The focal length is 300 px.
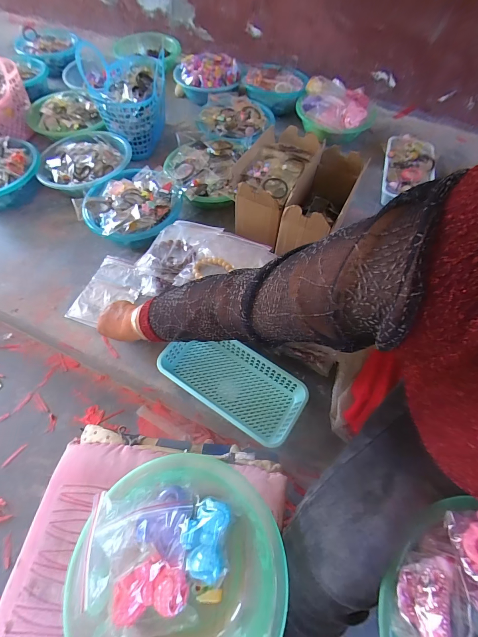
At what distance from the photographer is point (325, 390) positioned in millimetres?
580

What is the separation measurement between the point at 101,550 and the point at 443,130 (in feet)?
4.640

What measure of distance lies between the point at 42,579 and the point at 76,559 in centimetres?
7.9

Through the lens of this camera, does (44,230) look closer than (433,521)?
No

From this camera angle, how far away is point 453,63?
90.5 centimetres

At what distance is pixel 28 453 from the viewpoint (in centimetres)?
68.3

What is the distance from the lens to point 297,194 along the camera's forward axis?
57.8 cm

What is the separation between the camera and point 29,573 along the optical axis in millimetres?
371

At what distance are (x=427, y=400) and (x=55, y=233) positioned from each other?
2.798ft

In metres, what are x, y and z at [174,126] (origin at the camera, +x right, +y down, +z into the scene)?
(-0.220, -0.653, 1.015)

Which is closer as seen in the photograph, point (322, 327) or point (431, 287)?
point (431, 287)

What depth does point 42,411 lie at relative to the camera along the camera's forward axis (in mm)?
730

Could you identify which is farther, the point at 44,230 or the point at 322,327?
the point at 44,230

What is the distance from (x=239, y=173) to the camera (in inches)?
24.53

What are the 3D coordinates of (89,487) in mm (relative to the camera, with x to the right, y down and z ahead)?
(-208, 236, 416)

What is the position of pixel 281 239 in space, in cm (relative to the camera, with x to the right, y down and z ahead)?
(9.4, -17.3, 65.3)

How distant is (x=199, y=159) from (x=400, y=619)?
2.891 feet

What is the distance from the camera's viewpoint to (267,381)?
58.6 cm

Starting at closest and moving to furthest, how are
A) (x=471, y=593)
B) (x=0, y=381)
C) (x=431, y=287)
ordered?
(x=431, y=287), (x=471, y=593), (x=0, y=381)

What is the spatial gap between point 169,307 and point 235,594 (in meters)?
0.377

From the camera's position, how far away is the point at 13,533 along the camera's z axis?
0.612 metres

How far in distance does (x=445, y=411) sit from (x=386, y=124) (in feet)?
3.653

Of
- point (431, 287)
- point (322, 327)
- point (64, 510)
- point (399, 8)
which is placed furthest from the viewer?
point (399, 8)
